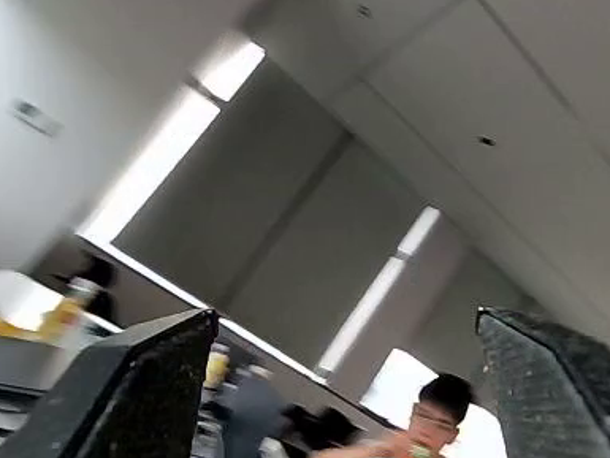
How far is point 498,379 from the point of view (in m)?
0.09

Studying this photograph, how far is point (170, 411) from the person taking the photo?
7.6 cm

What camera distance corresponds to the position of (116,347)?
7.1cm

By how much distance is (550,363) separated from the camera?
2.65 inches

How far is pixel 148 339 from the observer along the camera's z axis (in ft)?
0.24

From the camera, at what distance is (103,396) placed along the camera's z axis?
0.06 m

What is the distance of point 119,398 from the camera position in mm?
62
